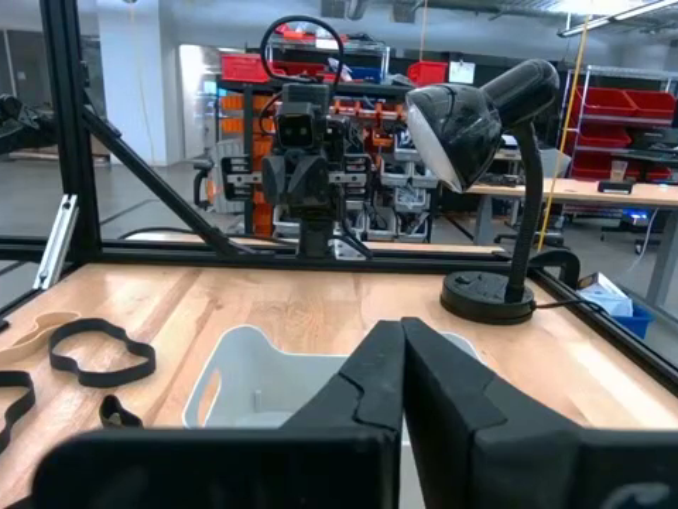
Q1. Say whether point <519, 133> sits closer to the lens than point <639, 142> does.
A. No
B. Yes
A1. B. Yes

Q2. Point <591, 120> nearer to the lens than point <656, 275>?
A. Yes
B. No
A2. B. No

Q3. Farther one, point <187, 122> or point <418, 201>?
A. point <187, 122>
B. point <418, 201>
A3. A. point <187, 122>

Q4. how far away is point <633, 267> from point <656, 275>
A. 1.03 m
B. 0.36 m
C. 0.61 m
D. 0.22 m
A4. C. 0.61 m

